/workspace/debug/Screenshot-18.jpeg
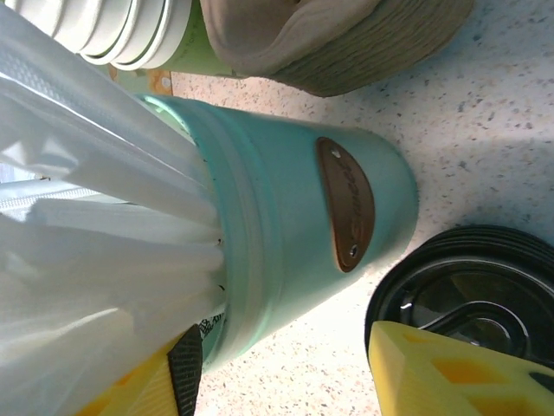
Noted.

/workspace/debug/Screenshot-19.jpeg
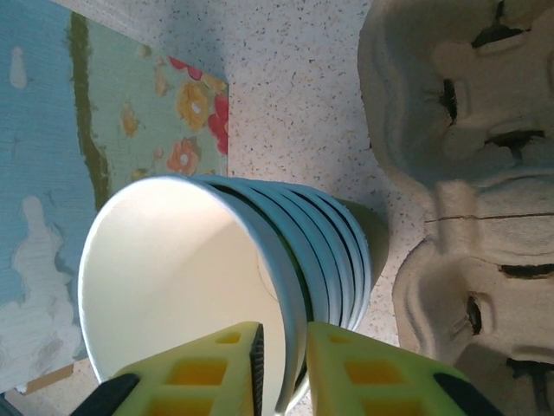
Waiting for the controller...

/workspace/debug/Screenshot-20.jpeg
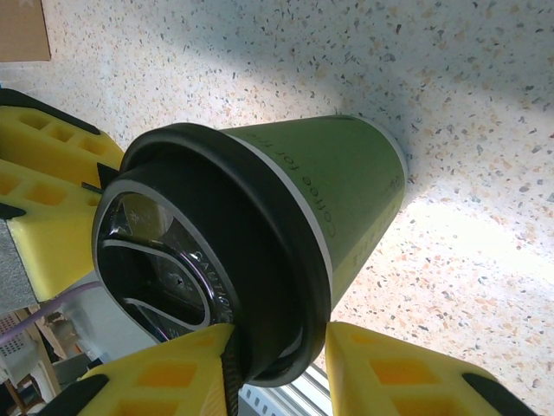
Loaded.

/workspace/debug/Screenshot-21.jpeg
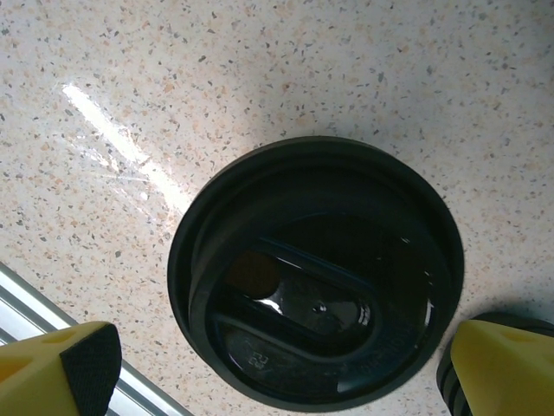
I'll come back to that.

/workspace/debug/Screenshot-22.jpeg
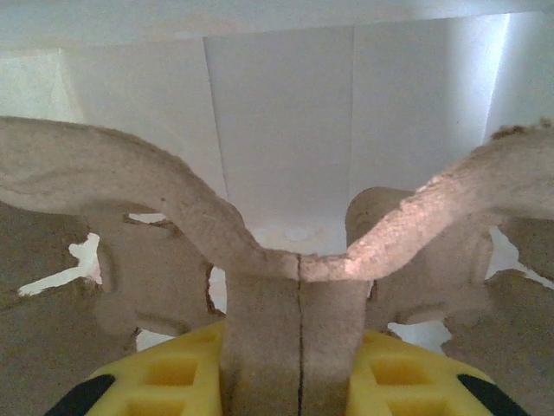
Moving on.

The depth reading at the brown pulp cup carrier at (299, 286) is 60mm.
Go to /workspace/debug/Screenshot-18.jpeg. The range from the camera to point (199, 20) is 187mm.
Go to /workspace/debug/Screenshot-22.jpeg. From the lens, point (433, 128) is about 175mm away.
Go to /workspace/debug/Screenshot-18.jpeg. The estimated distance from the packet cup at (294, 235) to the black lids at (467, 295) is 93mm.
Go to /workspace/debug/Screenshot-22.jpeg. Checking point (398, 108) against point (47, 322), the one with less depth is point (47, 322).
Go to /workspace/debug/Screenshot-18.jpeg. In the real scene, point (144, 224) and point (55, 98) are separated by 30mm, point to point.
